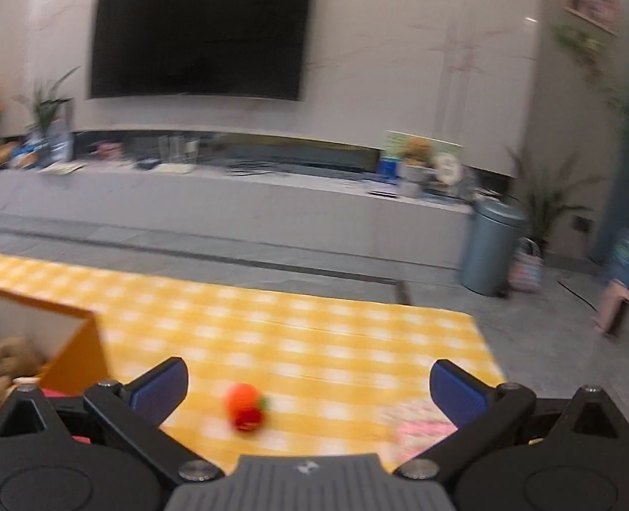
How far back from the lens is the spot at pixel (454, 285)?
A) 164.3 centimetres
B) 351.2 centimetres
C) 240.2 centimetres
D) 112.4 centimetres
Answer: A) 164.3 centimetres
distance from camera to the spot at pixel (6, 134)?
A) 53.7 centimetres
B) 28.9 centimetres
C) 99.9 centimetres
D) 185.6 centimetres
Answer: D) 185.6 centimetres
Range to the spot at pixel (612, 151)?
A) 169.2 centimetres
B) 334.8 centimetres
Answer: A) 169.2 centimetres
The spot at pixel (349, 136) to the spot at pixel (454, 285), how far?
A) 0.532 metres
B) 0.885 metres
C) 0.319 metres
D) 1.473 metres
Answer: B) 0.885 metres
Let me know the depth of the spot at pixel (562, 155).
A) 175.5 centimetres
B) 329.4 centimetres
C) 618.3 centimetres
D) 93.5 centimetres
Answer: A) 175.5 centimetres
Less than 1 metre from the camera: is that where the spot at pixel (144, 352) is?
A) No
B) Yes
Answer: B) Yes
